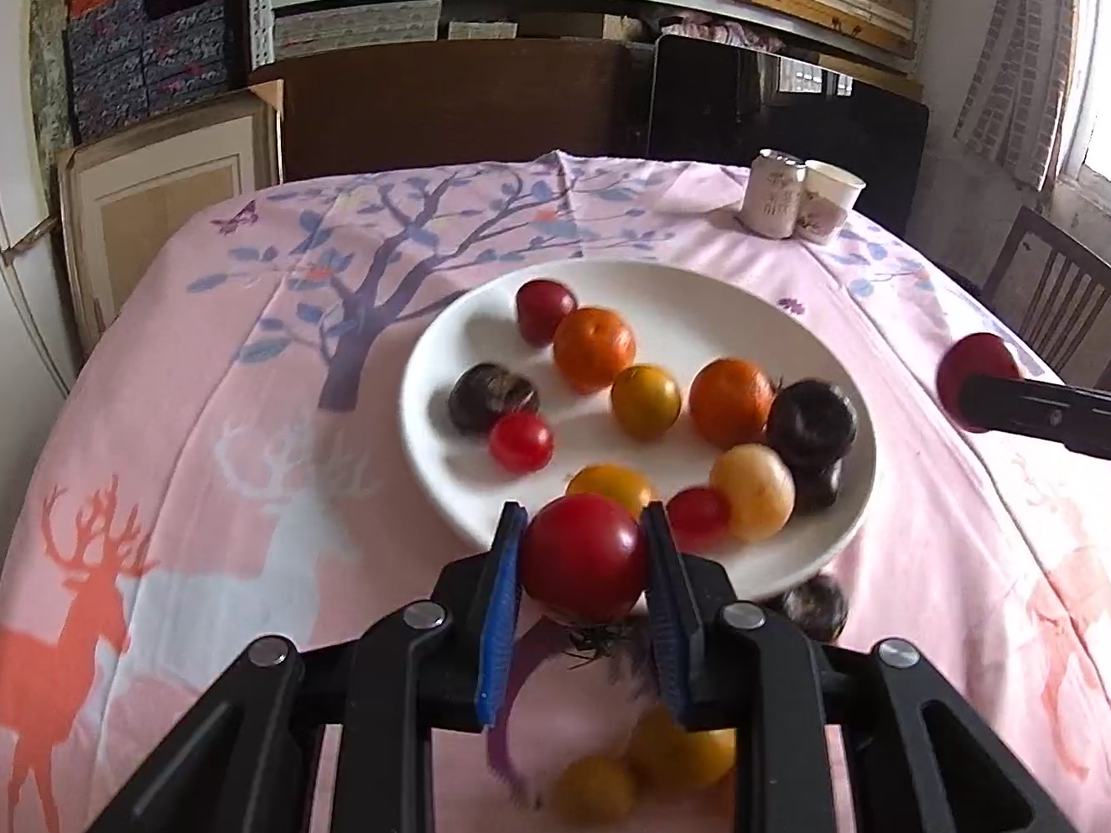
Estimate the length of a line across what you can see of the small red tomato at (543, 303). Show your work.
Real size ≈ 3.9 cm
Edge pixels: (521, 335), (559, 283)
Size in the image = sqrt((559 - 521)^2 + (335 - 283)^2) = 64 px
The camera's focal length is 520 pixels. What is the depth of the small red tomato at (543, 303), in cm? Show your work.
Distance from the camera = focal length * real size / size in the image = 520 * 3.9 / 64 = 31.7 cm
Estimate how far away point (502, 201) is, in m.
0.516
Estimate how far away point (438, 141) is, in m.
1.056
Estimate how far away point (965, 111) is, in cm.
109.5
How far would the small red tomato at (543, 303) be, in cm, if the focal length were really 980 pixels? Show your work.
Distance from the camera = focal length * real size / size in the image = 980 * 3.9 / 64 = 59.7 cm
